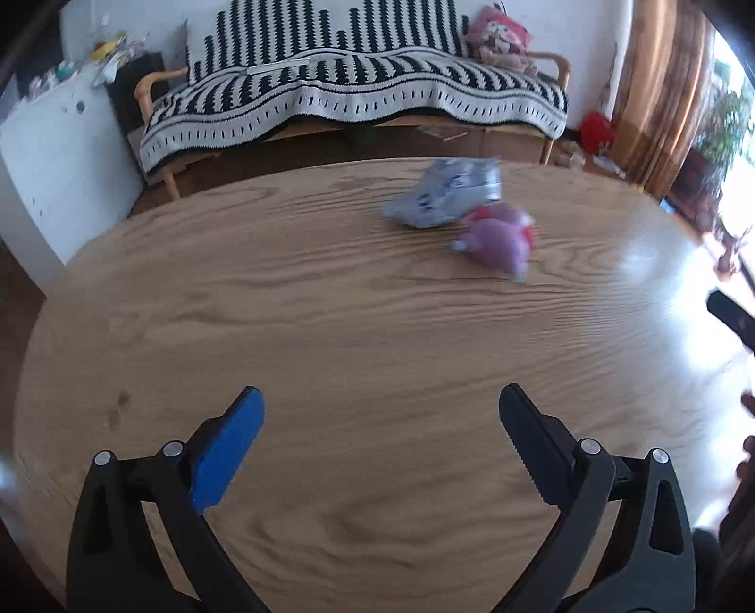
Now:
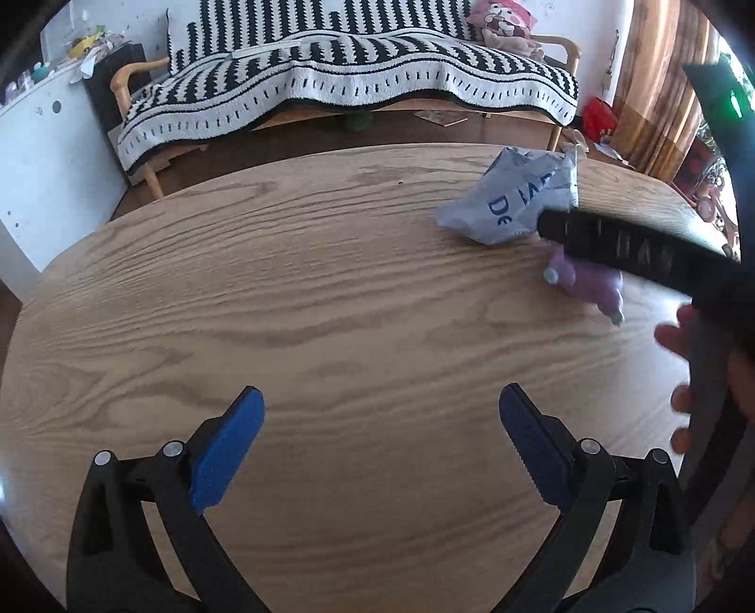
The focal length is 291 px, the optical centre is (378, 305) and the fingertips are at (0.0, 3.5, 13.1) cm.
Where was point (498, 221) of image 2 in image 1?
[423, 210]
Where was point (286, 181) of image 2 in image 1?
[286, 187]
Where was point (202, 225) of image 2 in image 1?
[211, 224]
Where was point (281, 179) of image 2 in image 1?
[282, 186]
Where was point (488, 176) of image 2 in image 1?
[421, 179]
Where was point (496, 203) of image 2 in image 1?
[422, 199]
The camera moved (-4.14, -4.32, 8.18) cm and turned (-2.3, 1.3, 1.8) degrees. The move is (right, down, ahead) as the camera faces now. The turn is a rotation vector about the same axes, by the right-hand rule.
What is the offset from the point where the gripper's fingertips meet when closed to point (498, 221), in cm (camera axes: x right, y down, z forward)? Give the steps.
Same point in image 1: (423, 210)
Lens distortion: too large to triangulate
Depth by eye: about 16.2 cm
Right of the camera: about 7.3 cm
Down from the camera: about -5.1 cm
From the fingertips = (right, down, depth) - fingertips = (7.3, -5.1, 16.2) - (0.0, 3.5, 13.1) = (7.3, -8.6, 3.1) cm
Would the fingertips close on that exact spot? no
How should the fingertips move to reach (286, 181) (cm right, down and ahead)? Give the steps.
Same point in image 1: (286, 187)
Lens distortion: too large to triangulate
Depth by eye: about 22.3 cm
Right of the camera: about -7.9 cm
Down from the camera: about -10.6 cm
From the fingertips = (right, down, depth) - fingertips = (-7.9, -10.6, 22.3) - (0.0, 3.5, 13.1) = (-7.9, -14.1, 9.2) cm
Would the fingertips close on that exact spot? no
